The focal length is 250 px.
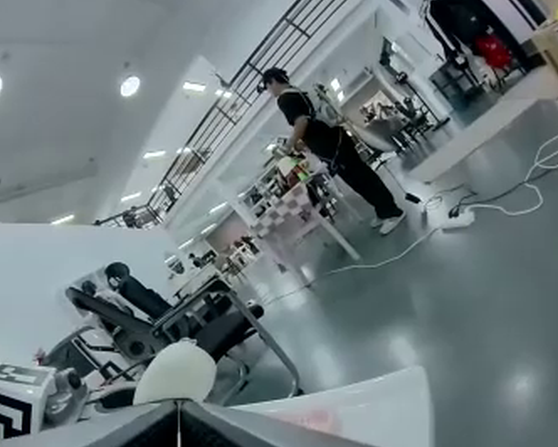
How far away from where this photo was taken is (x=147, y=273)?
4.209 m

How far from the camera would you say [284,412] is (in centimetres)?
29.6

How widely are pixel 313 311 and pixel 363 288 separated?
0.414 metres

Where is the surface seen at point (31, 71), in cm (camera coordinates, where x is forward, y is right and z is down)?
(301.8, -407.5, -320.0)

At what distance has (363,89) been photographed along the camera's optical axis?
8.494 m

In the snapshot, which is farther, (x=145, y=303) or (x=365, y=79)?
(x=365, y=79)

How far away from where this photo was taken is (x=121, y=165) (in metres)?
7.146

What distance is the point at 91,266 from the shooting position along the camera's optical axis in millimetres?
3325

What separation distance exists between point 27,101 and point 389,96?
967.4 cm

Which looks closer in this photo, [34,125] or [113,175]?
[34,125]

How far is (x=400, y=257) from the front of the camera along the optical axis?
1683 millimetres

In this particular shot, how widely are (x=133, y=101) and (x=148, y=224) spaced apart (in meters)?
3.598

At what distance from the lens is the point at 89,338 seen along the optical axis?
1812 mm

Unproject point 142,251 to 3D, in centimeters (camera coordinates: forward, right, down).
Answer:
(445.7, -263.4, 47.2)

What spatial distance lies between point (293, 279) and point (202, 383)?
2.733 metres

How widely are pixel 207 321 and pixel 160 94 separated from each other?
22.440ft

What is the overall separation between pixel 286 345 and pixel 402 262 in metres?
0.911

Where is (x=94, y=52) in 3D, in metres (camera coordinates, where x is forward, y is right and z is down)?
(4.034, -3.339, -3.816)

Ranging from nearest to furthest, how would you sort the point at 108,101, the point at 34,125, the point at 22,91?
the point at 22,91
the point at 34,125
the point at 108,101

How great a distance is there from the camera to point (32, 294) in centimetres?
217.8

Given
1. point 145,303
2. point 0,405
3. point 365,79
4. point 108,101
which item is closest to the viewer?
point 0,405

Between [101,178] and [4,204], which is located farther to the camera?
[101,178]

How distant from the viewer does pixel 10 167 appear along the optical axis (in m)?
3.666
